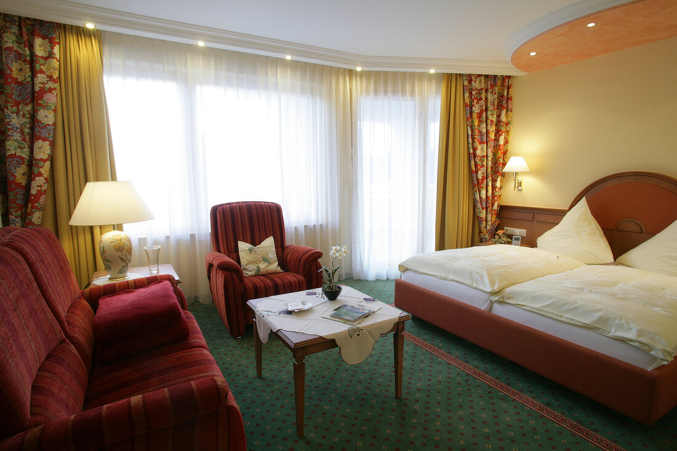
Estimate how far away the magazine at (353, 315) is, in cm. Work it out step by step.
Endpoints: (322, 316), (377, 309)
Physical size ≈ 34.3 cm
Size in pixels = √((377 - 322)² + (316 - 309)²) = 55 px
Focal length ≈ 350 px
Depth = focal length · physical size / size in pixels = 350 · 34.3 / 55 = 218.3 cm
